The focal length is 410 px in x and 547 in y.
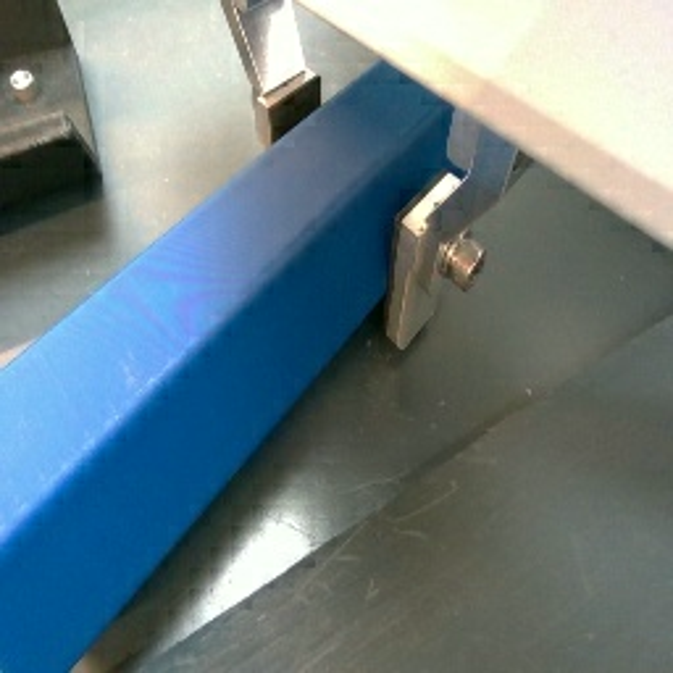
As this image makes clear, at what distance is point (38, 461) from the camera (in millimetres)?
72

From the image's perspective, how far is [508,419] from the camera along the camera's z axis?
11.7cm

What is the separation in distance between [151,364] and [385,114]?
8.3 centimetres

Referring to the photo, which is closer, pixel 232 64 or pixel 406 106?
pixel 406 106

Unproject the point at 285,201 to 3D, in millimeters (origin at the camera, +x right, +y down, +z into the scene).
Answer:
(-11, -25, 102)

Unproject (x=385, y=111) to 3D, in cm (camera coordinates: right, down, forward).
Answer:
(1.7, -5.0, 12.0)

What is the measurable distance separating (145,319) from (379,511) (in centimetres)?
6.5

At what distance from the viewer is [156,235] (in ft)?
0.525

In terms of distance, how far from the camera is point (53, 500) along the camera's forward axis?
7.0 cm

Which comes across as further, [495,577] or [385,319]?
[385,319]

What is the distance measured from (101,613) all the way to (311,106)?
0.131m

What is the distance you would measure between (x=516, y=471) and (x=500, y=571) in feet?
0.085

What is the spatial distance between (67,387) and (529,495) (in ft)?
0.327

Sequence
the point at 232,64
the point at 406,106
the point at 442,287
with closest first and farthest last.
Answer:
the point at 406,106, the point at 442,287, the point at 232,64

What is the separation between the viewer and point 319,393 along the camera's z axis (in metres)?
0.133

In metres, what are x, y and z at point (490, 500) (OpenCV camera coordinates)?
(0.038, 0.029, 0.096)

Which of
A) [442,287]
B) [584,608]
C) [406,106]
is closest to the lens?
[584,608]

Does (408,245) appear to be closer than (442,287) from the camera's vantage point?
Yes

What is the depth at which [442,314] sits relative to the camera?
147 mm

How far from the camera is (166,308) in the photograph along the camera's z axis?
0.285 ft

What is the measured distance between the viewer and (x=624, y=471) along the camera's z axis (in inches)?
3.52

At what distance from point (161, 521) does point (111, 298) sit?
38 millimetres

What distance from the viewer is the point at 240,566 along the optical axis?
11.1 centimetres
